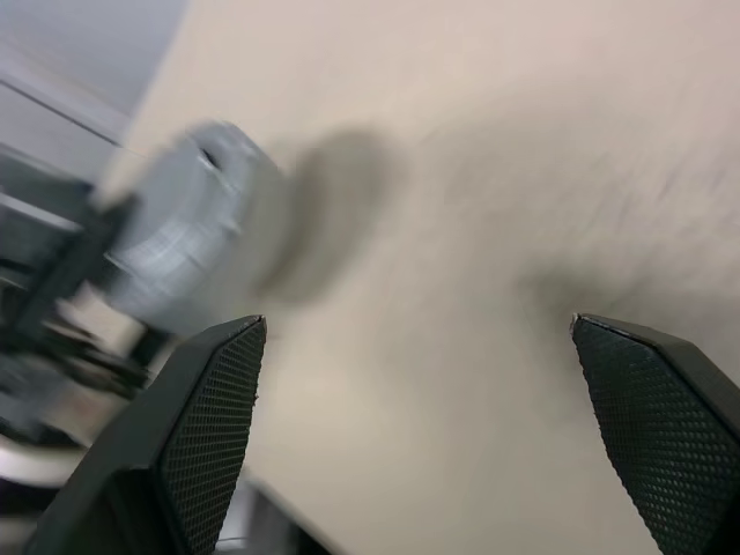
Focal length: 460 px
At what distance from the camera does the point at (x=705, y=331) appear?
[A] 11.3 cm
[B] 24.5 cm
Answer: [A] 11.3 cm
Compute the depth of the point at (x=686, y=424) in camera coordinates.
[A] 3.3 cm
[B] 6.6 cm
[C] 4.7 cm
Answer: [B] 6.6 cm
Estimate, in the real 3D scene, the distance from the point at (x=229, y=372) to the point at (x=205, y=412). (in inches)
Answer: 0.5 in
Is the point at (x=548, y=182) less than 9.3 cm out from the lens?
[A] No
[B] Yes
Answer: [A] No
